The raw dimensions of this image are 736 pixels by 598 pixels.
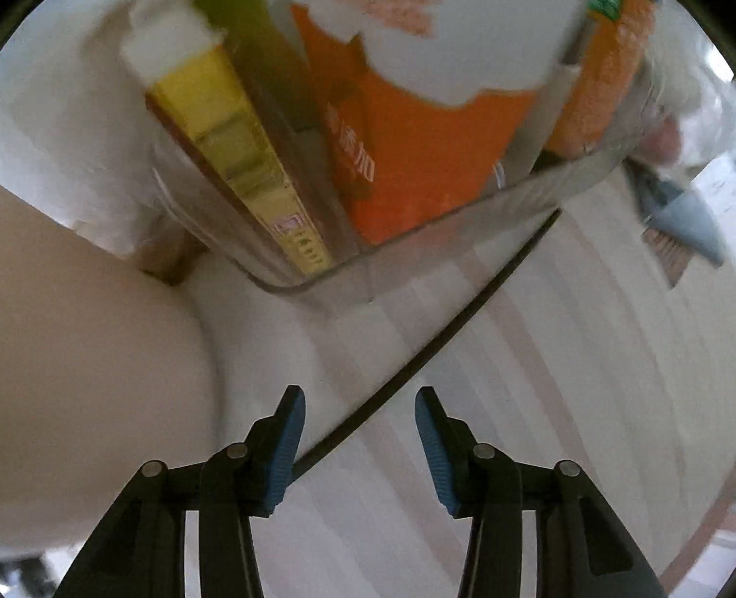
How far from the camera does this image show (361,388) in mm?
146

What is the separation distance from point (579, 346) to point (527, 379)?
0.142 ft

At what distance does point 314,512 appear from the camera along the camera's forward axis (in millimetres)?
125

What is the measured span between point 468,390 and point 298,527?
4.66 inches

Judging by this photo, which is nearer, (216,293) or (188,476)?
(188,476)

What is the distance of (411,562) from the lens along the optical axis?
0.11 meters

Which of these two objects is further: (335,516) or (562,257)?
(562,257)

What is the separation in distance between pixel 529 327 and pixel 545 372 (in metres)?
0.03

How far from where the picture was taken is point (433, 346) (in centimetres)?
15.1

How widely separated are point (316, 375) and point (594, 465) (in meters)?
0.18

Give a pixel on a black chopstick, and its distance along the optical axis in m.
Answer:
[438,346], 0.151 m

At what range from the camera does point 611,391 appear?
0.436ft

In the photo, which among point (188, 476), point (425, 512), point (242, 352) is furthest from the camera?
point (242, 352)

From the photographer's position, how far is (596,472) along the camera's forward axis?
0.12 metres

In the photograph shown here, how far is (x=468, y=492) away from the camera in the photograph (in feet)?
0.21

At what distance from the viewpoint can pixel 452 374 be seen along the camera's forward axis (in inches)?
5.74

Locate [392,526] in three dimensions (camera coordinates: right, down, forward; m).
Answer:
(0.014, 0.116, 0.120)

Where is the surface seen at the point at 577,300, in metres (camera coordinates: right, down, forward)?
(0.131, -0.001, 0.154)

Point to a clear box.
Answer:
(313, 281)
